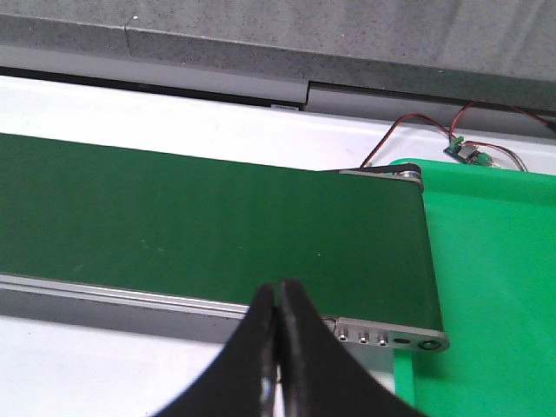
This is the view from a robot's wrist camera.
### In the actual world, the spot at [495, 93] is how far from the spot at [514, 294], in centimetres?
Close to 24.0 cm.

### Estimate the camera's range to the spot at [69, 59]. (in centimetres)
Its depth is about 56.1 cm.

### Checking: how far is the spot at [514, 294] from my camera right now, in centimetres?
I'd say 39.9 cm.

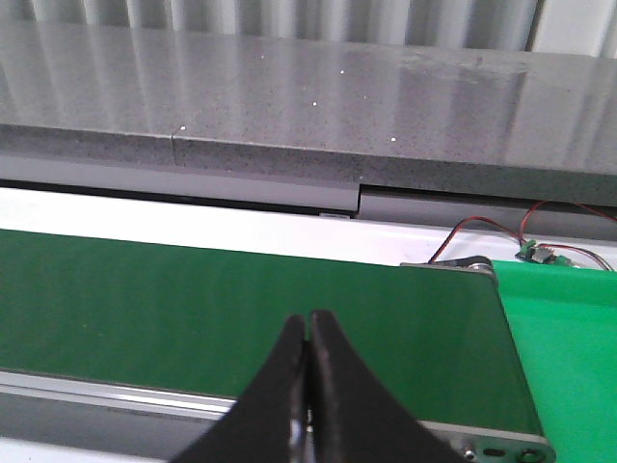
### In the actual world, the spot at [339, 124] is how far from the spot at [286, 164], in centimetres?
Close to 10.3 cm.

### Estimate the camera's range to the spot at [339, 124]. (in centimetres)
Its depth is about 60.9 cm.

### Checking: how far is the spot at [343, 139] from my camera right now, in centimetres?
I'd say 56.8 cm.

